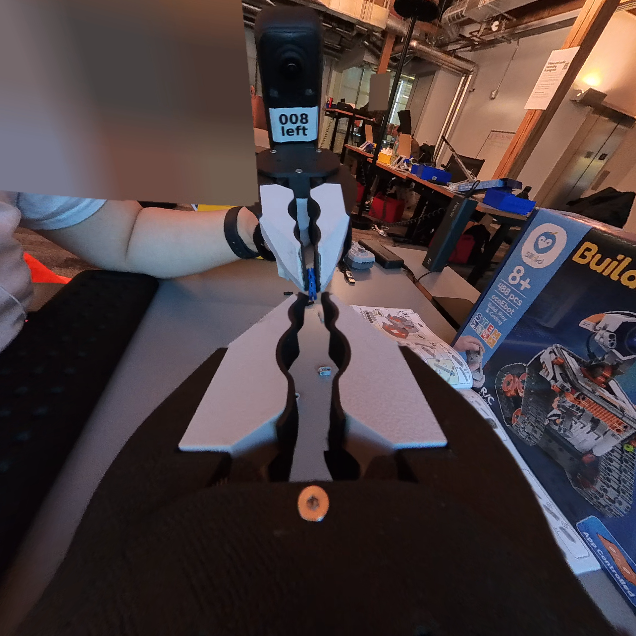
Estimate the distance from the camera to the point at (x=377, y=438). Round it. -> The camera is 7 centimetres from the point at (x=377, y=438).
Depth difference? the point at (x=586, y=89) vs. the point at (x=275, y=572). Round it. -> Something like 425 centimetres.
Tell me the distance from the viewpoint to the point at (x=110, y=216). Round it. -> That's 33 centimetres.
